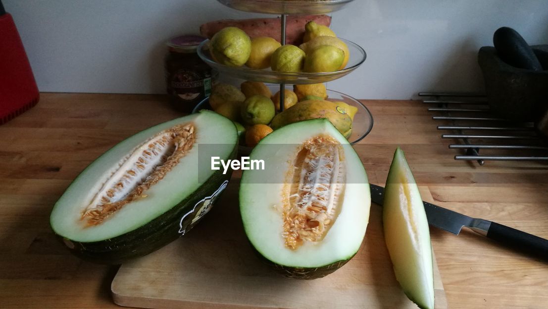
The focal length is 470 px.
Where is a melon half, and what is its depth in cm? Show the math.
Location: (306, 200)
Endpoints: (306, 121), (306, 277)
Size in pixels = 277 - 121 = 156 px
True size ≈ 17.5 cm
Distance from the camera = focal length * true size / size in pixels = 470 * 17.5 / 156 = 52.7 cm
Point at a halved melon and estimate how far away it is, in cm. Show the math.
Location: (145, 190)
Endpoints: (66, 243), (235, 127)
Size in pixels = sqrt((235 - 66)^2 + (243 - 127)^2) = 205 px
True size ≈ 23.0 cm
Distance from the camera = focal length * true size / size in pixels = 470 * 23.0 / 205 = 52.7 cm
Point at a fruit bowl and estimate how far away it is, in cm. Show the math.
Location: (333, 95)
Endpoints: (198, 102), (372, 119)
Size in pixels = sqrt((372 - 198)^2 + (119 - 102)^2) = 175 px
True size ≈ 29.2 cm
Distance from the camera = focal length * true size / size in pixels = 470 * 29.2 / 175 = 78.4 cm
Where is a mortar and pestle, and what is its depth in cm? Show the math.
Location: (519, 76)
Endpoints: (503, 27), (532, 120)
Size in pixels = sqrt((532 - 503)^2 + (120 - 27)^2) = 97 px
True size ≈ 16.3 cm
Distance from the camera = focal length * true size / size in pixels = 470 * 16.3 / 97 = 79.0 cm
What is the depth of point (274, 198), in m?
0.524
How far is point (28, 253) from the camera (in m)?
0.560
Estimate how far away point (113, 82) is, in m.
0.915
